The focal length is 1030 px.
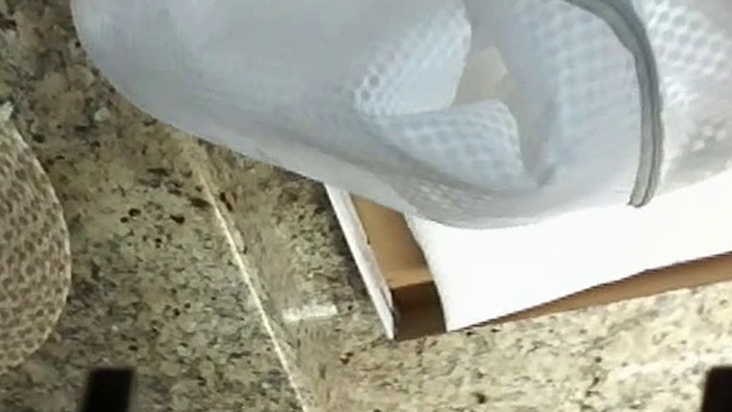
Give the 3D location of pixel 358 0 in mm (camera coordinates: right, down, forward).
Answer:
(-4, -78, 409)

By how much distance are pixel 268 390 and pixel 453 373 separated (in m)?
0.227

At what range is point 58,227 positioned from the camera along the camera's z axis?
2.652ft

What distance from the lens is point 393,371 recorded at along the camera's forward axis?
41.37 inches

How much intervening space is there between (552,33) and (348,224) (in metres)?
0.556

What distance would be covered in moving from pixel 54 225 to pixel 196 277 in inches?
4.84

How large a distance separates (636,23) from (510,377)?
722 mm

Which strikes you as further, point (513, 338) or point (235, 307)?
point (513, 338)

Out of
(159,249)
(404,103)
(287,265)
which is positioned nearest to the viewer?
(404,103)

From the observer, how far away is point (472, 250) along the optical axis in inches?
35.96

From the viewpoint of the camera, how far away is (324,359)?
39.48 inches

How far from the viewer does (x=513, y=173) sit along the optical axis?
1.191 ft

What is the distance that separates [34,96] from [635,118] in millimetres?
524

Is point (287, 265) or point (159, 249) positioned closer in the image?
point (159, 249)

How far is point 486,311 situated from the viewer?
951 millimetres

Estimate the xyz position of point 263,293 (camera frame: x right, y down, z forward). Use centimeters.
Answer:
(-8.6, 7.4, 86.2)

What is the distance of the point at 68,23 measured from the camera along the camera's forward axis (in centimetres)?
74.0

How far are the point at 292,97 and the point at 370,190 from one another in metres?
0.049

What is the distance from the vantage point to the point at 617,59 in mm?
362

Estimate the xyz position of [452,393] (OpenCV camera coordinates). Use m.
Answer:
(0.087, 0.192, 1.062)

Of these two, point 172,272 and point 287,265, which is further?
point 287,265

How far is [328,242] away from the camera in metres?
0.967

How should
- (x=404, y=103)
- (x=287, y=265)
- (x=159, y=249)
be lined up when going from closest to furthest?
(x=404, y=103) → (x=159, y=249) → (x=287, y=265)
